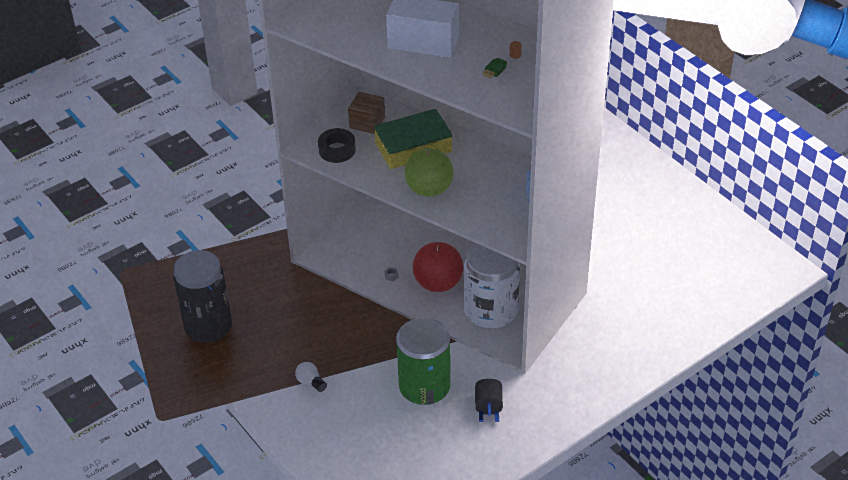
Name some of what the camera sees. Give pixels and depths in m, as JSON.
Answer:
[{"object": "sponge", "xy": [412, 136], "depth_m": 2.016}, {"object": "plug", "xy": [495, 68], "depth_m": 1.805}]

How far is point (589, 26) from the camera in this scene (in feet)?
5.689

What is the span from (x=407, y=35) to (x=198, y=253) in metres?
0.468

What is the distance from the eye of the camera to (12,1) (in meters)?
3.726

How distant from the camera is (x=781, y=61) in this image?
3867 millimetres

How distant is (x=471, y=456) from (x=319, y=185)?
19.69 inches

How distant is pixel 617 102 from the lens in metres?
2.424

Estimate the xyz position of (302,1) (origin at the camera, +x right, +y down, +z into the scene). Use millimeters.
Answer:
(-165, -324, 1929)

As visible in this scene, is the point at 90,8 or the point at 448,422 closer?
the point at 448,422

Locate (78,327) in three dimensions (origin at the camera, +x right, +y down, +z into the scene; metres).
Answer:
(-0.788, 0.200, 3.242)

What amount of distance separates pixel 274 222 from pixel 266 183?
0.468ft

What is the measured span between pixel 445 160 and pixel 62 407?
147.2 cm

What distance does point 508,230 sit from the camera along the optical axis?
1.930m

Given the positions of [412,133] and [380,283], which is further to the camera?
[380,283]

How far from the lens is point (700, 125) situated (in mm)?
2266

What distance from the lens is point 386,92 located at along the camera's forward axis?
6.977 ft

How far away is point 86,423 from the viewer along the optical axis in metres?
3.050

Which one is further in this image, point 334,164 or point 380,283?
point 380,283
